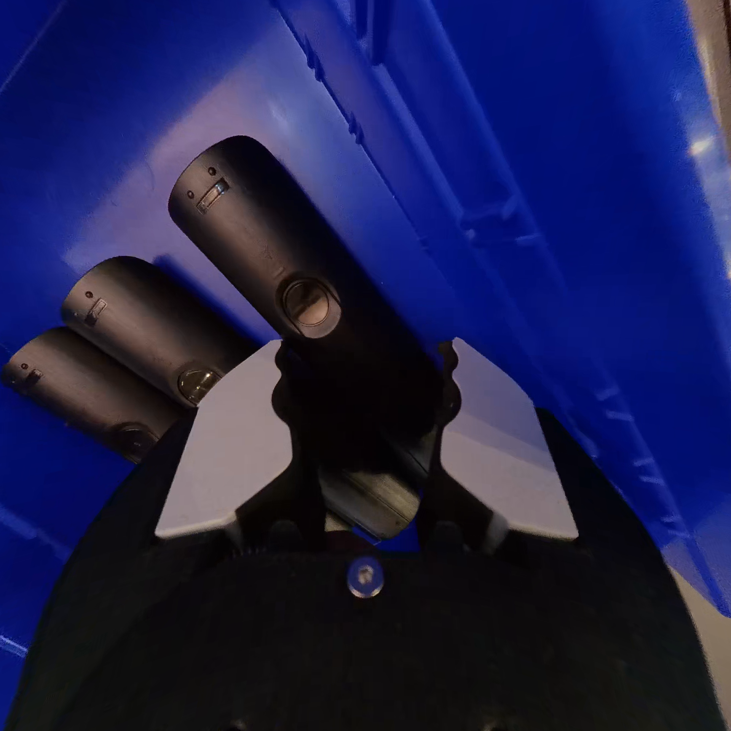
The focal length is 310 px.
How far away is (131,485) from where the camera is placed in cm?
6.7

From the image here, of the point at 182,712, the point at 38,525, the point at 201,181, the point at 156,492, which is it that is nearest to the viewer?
the point at 182,712

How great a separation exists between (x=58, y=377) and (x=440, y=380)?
0.162 metres

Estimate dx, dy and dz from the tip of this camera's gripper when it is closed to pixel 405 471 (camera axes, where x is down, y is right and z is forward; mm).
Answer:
(63, 19, 11)

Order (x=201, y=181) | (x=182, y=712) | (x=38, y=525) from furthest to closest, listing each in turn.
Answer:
(x=38, y=525), (x=201, y=181), (x=182, y=712)

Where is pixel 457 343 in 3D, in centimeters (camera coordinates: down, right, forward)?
(-0.8, 3.5, 11.8)

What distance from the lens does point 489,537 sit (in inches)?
2.50

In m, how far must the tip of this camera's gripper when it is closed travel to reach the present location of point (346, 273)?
0.037

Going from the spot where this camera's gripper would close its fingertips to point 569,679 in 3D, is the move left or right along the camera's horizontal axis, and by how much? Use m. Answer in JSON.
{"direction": "right", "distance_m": 0.025}

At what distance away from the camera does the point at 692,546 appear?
0.083 m

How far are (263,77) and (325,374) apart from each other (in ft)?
0.358

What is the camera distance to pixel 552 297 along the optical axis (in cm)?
6.6

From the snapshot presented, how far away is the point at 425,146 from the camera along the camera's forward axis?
0.073 metres

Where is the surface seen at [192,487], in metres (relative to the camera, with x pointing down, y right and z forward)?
(0.027, -0.038, 0.067)

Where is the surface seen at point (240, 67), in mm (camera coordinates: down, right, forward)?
(-104, -44, 107)

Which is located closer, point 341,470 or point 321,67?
point 321,67

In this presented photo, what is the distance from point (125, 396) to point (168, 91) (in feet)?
0.391

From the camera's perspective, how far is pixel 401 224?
0.413 ft

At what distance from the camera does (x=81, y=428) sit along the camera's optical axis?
0.437 feet

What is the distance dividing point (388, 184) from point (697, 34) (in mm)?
112

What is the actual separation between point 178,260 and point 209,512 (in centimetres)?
11.3

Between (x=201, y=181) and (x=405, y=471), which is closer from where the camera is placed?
(x=201, y=181)

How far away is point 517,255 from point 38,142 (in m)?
0.174

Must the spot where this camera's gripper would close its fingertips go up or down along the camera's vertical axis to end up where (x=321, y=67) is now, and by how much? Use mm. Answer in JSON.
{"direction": "up", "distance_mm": 87}

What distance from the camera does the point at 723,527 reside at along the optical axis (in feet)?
0.218

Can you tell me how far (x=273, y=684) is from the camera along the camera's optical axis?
39 mm

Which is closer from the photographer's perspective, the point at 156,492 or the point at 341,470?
the point at 156,492
